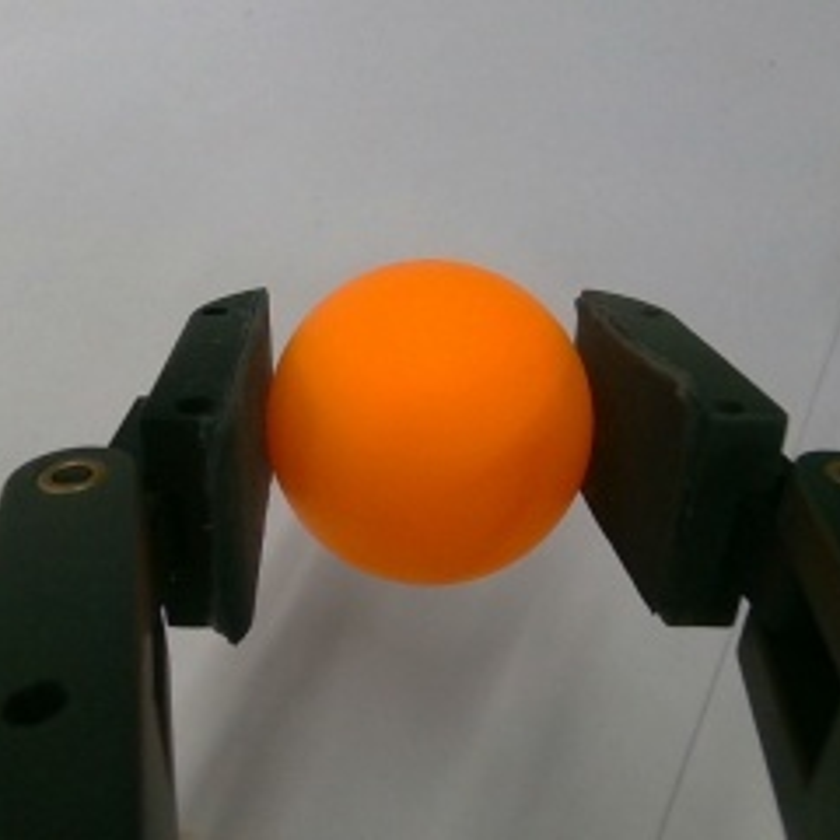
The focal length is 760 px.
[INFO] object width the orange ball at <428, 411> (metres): 0.04
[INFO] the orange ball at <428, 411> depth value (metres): 0.08
